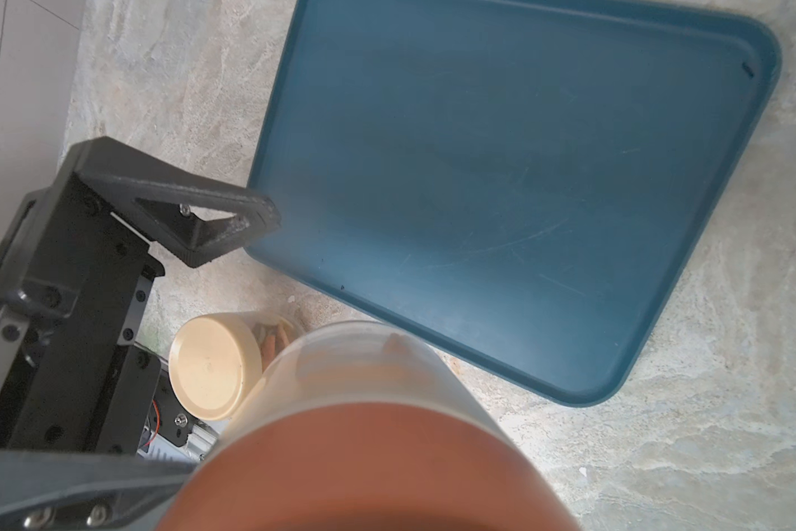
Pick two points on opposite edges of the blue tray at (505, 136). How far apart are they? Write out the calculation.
Actual size ≈ 39.4 cm
Edge pixels: (286, 42), (701, 231)
Size in the image = √((701 - 286)² + (231 - 42)²) = 456 px
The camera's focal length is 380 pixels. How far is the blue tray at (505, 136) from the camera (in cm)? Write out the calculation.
Depth = focal length · actual size / size in the image = 380 · 39.4 / 456 = 32.8 cm
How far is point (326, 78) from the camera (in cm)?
37.1
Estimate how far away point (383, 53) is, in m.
0.348
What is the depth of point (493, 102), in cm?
31.4
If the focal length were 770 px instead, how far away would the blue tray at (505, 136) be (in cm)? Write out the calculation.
Depth = focal length · actual size / size in the image = 770 · 39.4 / 456 = 66.5 cm
